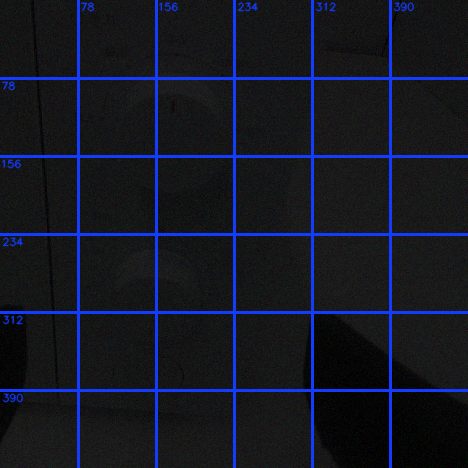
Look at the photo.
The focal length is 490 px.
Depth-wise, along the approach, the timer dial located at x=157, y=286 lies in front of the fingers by 67 mm.
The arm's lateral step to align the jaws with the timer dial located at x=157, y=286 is 4 mm to the left.
